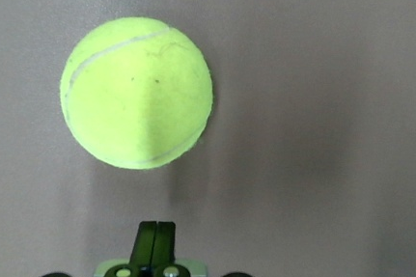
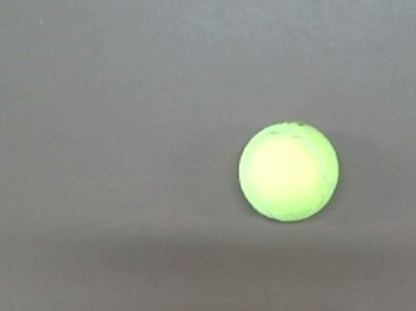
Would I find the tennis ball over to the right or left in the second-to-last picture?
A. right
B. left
B. left
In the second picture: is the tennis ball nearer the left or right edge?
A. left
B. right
B. right
